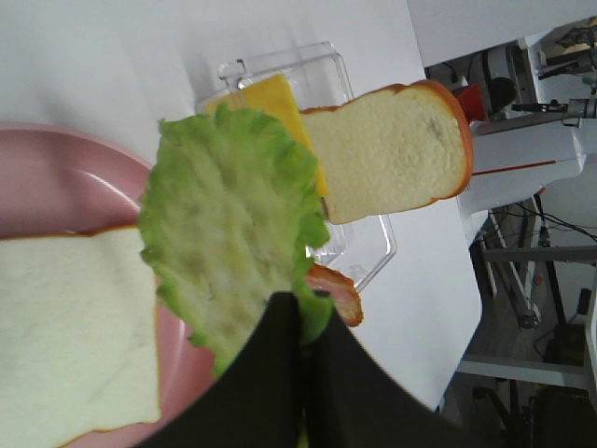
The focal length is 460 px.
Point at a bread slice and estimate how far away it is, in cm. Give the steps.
Location: (395, 148)
Edges: (322, 167), (469, 129)
Span in pixels = √((469 − 322)² + (167 − 129)²) = 152 px
Real span ≈ 12.2 cm
Depth = focal length × real span ÷ span in pixels = 460 × 12.2 ÷ 152 = 36.9 cm
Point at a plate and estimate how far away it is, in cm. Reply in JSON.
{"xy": [67, 181], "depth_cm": 24.3}
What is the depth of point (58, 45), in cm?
26.0
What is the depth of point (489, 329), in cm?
268.5
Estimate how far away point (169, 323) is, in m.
0.28
